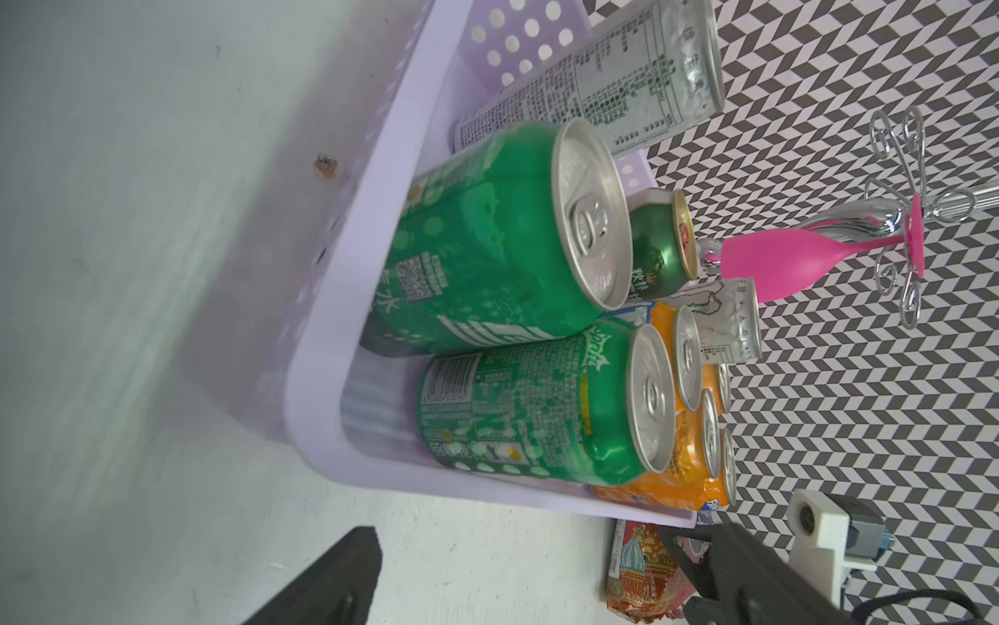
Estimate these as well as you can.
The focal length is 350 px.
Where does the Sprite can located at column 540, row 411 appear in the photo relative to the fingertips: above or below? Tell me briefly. The Sprite can located at column 540, row 411 appears above the fingertips in the photo.
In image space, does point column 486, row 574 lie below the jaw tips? Yes.
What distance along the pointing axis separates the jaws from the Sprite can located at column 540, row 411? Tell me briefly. Approx. 44 millimeters.
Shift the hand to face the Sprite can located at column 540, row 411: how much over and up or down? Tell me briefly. Just 6 millimeters to the right and 3 millimeters up.
